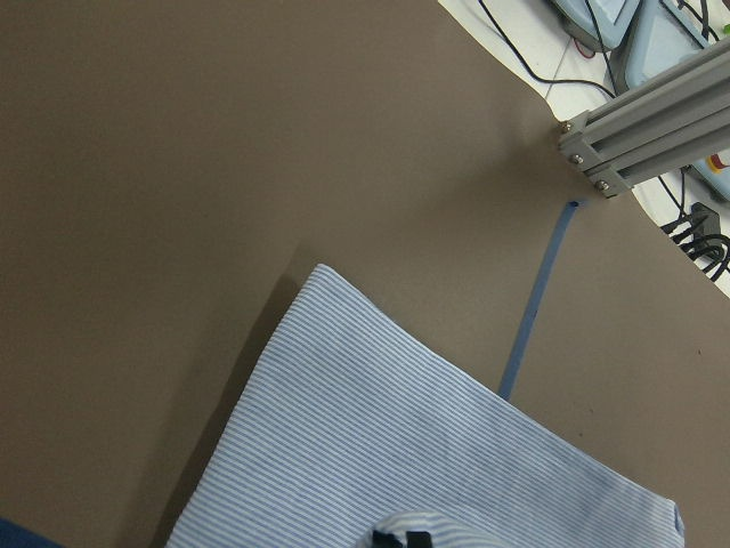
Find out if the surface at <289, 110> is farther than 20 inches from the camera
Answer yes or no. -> No
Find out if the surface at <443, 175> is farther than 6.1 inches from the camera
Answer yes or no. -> Yes
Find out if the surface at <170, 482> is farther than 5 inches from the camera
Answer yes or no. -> Yes
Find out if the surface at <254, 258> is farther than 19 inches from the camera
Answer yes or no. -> No
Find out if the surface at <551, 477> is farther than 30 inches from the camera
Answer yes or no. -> No
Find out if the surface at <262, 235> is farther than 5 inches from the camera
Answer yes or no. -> Yes
